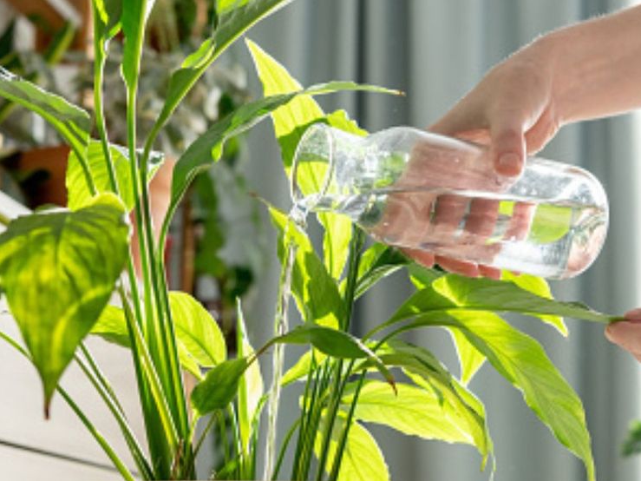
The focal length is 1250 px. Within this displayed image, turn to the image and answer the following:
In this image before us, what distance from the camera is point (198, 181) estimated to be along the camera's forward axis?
95.6 inches

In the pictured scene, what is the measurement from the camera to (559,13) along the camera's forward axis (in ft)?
8.24

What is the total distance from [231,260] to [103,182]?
156 cm

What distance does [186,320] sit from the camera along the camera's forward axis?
993 mm

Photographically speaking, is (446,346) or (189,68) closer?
(189,68)

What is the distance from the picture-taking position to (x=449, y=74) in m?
2.55

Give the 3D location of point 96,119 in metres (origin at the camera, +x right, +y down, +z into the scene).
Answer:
(-0.16, -0.09, 0.89)

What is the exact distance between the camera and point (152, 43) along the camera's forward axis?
2.75 meters

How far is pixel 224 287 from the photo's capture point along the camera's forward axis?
8.34ft

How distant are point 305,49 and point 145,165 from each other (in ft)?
6.08

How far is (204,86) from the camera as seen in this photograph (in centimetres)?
223

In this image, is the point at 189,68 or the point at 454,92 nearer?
the point at 189,68

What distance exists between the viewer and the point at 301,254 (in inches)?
36.7

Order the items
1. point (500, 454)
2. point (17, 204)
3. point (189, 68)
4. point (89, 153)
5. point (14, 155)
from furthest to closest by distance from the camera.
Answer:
point (500, 454), point (14, 155), point (17, 204), point (89, 153), point (189, 68)

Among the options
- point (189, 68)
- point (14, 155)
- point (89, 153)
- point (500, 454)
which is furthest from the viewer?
point (500, 454)

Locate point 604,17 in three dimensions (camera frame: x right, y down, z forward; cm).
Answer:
(29, -23, 127)

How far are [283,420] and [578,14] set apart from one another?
101 cm

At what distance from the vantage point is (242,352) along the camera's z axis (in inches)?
37.6

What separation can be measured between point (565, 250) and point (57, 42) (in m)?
1.38

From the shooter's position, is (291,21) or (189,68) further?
(291,21)

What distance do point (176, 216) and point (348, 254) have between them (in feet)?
5.21

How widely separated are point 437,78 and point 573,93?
4.34 ft

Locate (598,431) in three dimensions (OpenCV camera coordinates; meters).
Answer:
(0.53, 0.36, 2.35)
